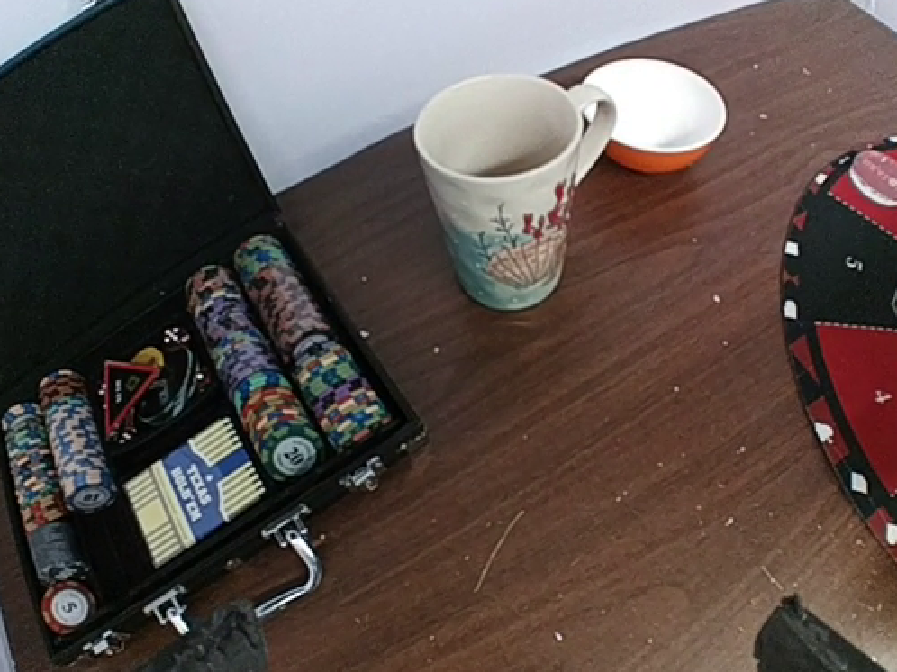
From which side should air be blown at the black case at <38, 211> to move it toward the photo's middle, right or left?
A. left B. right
A. left

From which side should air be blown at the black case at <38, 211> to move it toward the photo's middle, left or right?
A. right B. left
B. left

